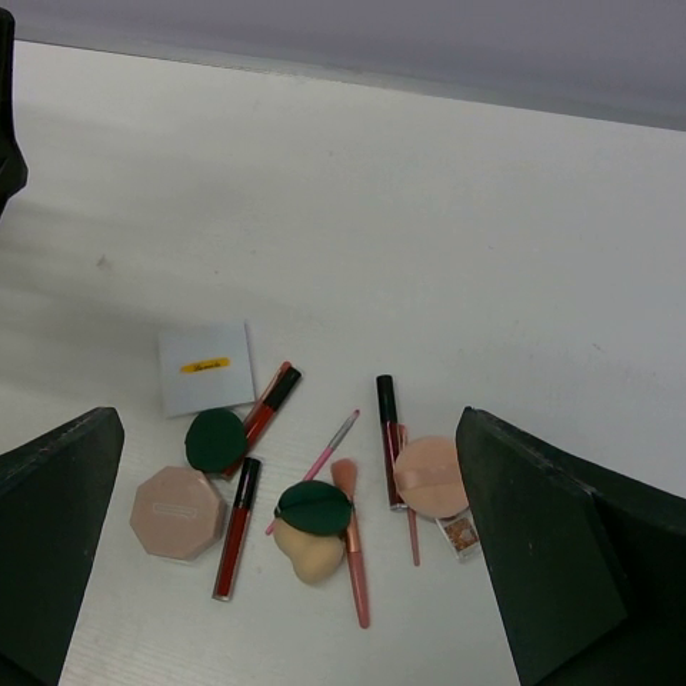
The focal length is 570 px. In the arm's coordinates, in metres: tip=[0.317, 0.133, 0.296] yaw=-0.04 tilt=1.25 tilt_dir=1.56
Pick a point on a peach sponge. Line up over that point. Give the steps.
Peach sponge: pixel (312, 556)
Where the gripper would land: (320, 517)
Offset right in the image ≈ -0.006 m
Offset up in the image ≈ -0.025 m
Image right, in the arm's axes = (cos(yaw), sin(yaw)) = (cos(-0.04), sin(-0.04)) = (0.999, -0.040)
Image up, in the arm's axes = (-sin(yaw), cos(yaw)) = (0.040, 0.999)
Move = offset right · image right + offset up · image up = -0.006 · (0.999, -0.040) + (-0.025) · (0.040, 0.999) = (-0.007, -0.025) m
Goal = tip + move = (0.317, 0.133) + (-0.007, -0.025) = (0.310, 0.108) m
Distance to move = √((-0.007)² + (-0.025)²) = 0.026 m
Already lined up (within 0.02 m)? 0.026 ≥ 0.02, so no
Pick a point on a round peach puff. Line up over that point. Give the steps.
Round peach puff: pixel (428, 473)
Where the gripper would land: (320, 517)
Offset right in the image ≈ 0.078 m
Offset up in the image ≈ 0.031 m
Image right, in the arm's axes = (cos(yaw), sin(yaw)) = (cos(-0.04), sin(-0.04)) = (0.999, -0.040)
Image up, in the arm's axes = (-sin(yaw), cos(yaw)) = (0.040, 0.999)
Move = offset right · image right + offset up · image up = 0.078 · (0.999, -0.040) + 0.031 · (0.040, 0.999) = (0.079, 0.028) m
Goal = tip + move = (0.317, 0.133) + (0.079, 0.028) = (0.396, 0.161) m
Distance to move = √(0.079² + 0.028²) = 0.084 m
Already lined up (within 0.02 m)? 0.084 ≥ 0.02, so no
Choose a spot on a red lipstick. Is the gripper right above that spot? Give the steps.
Red lipstick: pixel (270, 403)
Where the gripper would land: (320, 517)
Offset right in the image ≈ -0.039 m
Offset up in the image ≈ 0.091 m
Image right, in the arm's axes = (cos(yaw), sin(yaw)) = (cos(-0.04), sin(-0.04)) = (0.999, -0.040)
Image up, in the arm's axes = (-sin(yaw), cos(yaw)) = (0.040, 0.999)
Move = offset right · image right + offset up · image up = -0.039 · (0.999, -0.040) + 0.091 · (0.040, 0.999) = (-0.035, 0.092) m
Goal = tip + move = (0.317, 0.133) + (-0.035, 0.092) = (0.282, 0.225) m
Distance to move = √((-0.035)² + 0.092²) = 0.098 m
Lined up (within 0.02 m)? 0.098 ≥ 0.02, so no
